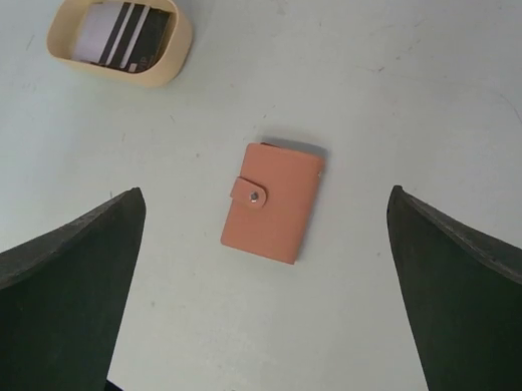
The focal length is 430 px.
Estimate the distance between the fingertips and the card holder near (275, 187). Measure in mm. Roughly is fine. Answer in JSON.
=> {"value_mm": 266}
